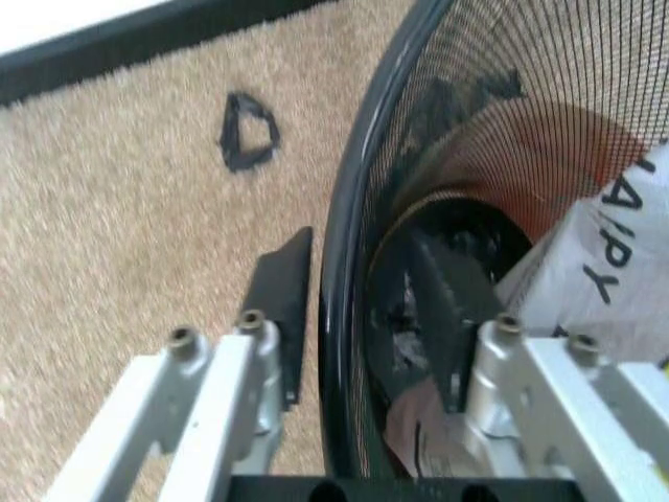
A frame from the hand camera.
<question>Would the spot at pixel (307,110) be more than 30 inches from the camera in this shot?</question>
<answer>No</answer>
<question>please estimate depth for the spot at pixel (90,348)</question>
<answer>14 inches</answer>
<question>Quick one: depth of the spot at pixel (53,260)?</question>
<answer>14 inches</answer>
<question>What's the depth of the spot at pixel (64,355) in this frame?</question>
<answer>14 inches</answer>
